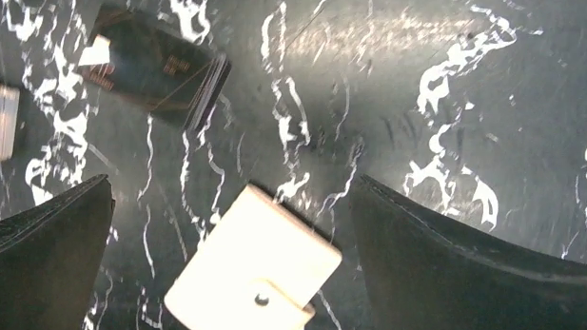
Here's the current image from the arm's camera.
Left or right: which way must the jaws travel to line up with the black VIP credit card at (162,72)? left
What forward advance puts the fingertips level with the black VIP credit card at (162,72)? 11.8 centimetres
